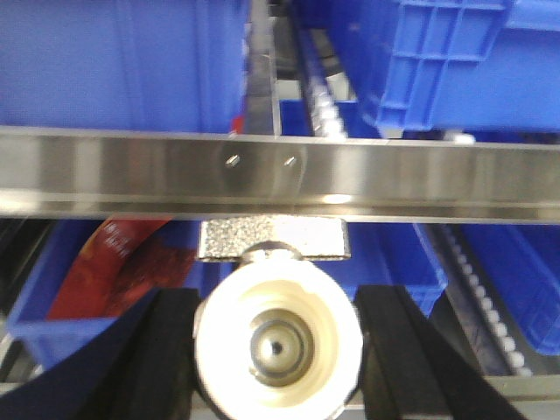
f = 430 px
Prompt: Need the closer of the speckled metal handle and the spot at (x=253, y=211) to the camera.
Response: speckled metal handle

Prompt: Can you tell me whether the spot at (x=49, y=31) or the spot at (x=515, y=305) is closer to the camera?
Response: spot at (x=49, y=31)

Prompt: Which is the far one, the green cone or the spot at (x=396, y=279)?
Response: not found

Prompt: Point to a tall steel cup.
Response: tall steel cup not visible

